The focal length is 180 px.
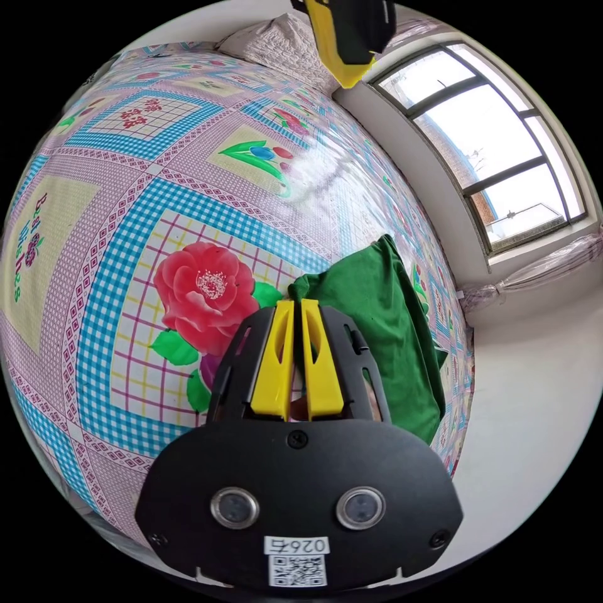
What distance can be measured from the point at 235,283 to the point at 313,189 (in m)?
0.287

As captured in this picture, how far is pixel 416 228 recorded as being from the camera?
86.9cm

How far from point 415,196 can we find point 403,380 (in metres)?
1.916

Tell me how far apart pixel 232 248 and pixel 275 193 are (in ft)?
0.469

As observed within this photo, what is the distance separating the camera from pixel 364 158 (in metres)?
0.695

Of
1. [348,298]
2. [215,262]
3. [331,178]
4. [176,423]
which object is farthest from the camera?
[331,178]

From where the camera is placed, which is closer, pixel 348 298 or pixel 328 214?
pixel 348 298

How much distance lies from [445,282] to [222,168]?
60.19 inches

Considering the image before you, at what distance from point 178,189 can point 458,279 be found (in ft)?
8.320

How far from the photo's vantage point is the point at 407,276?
41.3 centimetres

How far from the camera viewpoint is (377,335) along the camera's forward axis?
0.296 m

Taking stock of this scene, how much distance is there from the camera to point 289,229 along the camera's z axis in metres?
0.255

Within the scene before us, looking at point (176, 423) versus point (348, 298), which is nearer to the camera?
point (176, 423)

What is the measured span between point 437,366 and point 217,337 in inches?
23.15

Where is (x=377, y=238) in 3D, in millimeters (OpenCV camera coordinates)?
(213, -190, 455)

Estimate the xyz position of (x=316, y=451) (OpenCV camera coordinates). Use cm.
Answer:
(0.4, 4.4, 4.2)

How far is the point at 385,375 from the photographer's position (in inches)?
11.92

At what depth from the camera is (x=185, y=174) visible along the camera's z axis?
0.170m

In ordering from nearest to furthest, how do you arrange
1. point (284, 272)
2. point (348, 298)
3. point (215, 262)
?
point (215, 262) → point (284, 272) → point (348, 298)

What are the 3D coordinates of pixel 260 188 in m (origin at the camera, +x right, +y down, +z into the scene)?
(-0.066, -0.188, 0.242)

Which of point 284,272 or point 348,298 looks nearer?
point 284,272

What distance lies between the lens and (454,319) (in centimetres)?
103.4

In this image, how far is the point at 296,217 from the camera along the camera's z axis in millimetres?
274
